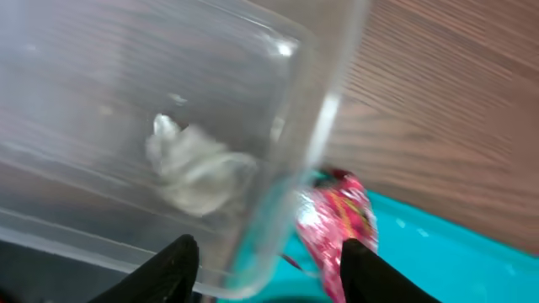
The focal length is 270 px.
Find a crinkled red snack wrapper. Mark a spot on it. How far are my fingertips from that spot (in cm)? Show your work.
Where the fingertips would meet: at (267, 249), depth ≈ 9.5 cm
Crinkled red snack wrapper: at (335, 215), depth ≈ 23.7 cm
Ahead = object depth − fingertip depth = 23.7 − 9.5 = 14.2 cm
Right of the fingertips ≈ 5.7 cm
Down from the fingertips ≈ 2.1 cm
Straight-line distance = √(ahead² + right² + down²) = √(14.2² + 5.7² + 2.1²) = 15.4 cm
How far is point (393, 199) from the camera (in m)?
0.242
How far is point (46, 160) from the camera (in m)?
0.233
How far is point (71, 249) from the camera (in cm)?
24.1
